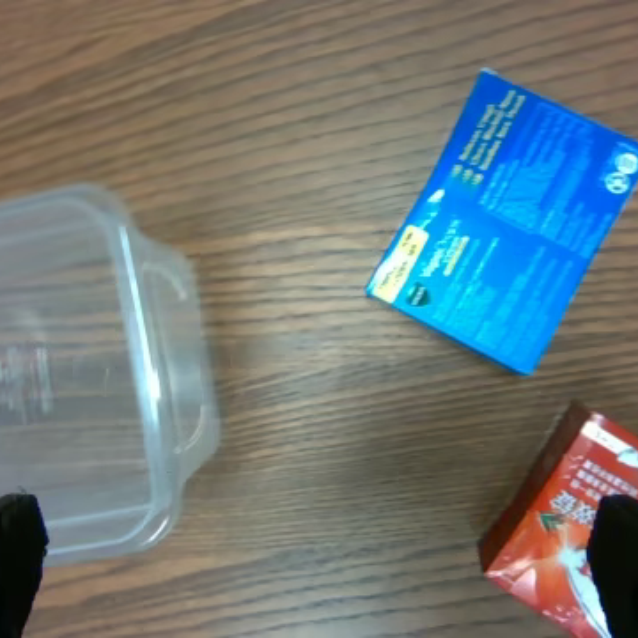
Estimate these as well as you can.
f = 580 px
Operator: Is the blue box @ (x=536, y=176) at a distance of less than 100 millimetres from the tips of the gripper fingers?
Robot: no
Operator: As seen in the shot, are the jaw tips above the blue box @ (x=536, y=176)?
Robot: no
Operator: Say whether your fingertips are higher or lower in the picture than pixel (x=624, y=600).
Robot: higher
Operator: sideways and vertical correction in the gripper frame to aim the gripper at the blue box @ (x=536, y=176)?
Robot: right: 0.098 metres / up: 0.023 metres
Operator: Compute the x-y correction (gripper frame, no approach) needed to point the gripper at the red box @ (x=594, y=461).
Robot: right: 0.121 metres / down: 0.086 metres
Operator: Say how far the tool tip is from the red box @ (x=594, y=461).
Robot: 0.193 metres
